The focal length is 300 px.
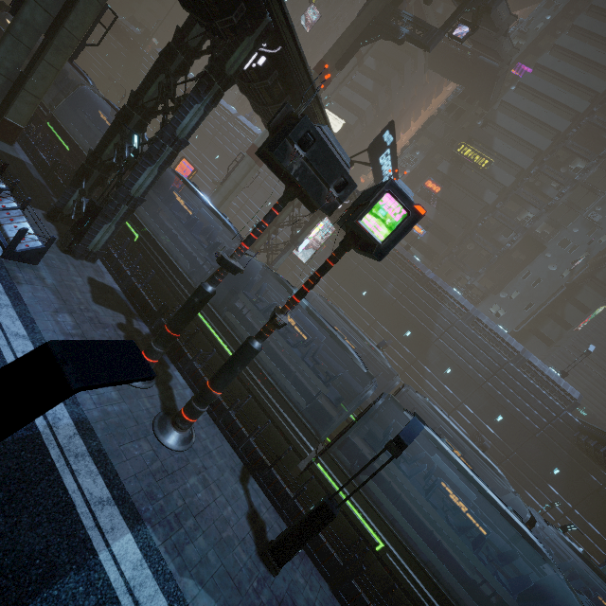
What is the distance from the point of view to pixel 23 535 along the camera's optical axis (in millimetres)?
5273

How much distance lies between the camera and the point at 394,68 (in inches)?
1996

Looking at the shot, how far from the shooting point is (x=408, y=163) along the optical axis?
46.5 m

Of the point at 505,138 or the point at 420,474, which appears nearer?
the point at 420,474

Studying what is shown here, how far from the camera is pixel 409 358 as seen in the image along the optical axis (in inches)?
1294

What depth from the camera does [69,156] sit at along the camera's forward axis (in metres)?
17.8

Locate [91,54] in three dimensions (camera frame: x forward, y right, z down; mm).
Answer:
(57844, -40400, -47450)

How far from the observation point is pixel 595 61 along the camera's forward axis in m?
38.5

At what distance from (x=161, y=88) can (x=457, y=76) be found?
4746 centimetres

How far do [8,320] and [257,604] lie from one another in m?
9.68

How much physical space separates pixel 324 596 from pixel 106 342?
10757mm

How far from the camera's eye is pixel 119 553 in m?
6.06

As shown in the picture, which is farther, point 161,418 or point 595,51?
point 595,51

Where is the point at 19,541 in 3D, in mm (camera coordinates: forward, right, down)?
(5188, -4855, 4077)

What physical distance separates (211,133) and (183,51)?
3746 centimetres

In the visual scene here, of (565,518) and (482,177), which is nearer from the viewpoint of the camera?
(565,518)

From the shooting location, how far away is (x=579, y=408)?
36.3 meters

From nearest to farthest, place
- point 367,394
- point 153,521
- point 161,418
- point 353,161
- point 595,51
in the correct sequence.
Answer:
point 153,521 → point 161,418 → point 367,394 → point 353,161 → point 595,51

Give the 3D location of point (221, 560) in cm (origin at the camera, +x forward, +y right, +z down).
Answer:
(740, -200, 628)

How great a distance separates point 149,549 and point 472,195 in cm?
4863

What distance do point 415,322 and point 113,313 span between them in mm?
29074

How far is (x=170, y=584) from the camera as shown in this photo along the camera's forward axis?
6.27m

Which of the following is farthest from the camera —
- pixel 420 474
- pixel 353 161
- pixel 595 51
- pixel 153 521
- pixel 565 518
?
pixel 595 51
